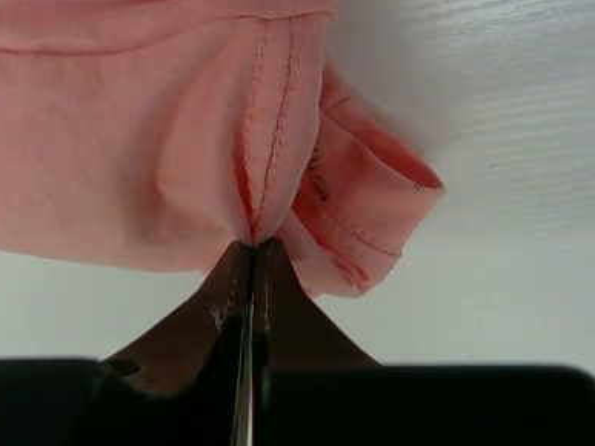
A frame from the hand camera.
<question>Which is closer: pixel column 120, row 331, pixel column 128, row 174?</question>
<answer>Pixel column 128, row 174</answer>
<question>Which is closer: pixel column 317, row 65, pixel column 126, row 357?</question>
<answer>Pixel column 126, row 357</answer>
<question>Which is closer: pixel column 317, row 151, pixel column 274, row 62?</question>
<answer>Pixel column 274, row 62</answer>
<question>Depth of pixel column 554, row 40 from the viewer? Measure in centimeters.</question>
<answer>~14.8 cm</answer>
<question>Please compute the straight-line distance between pixel column 128, row 174 and pixel column 317, row 151. Measure in centimeters.</question>
<answer>~5.3 cm</answer>
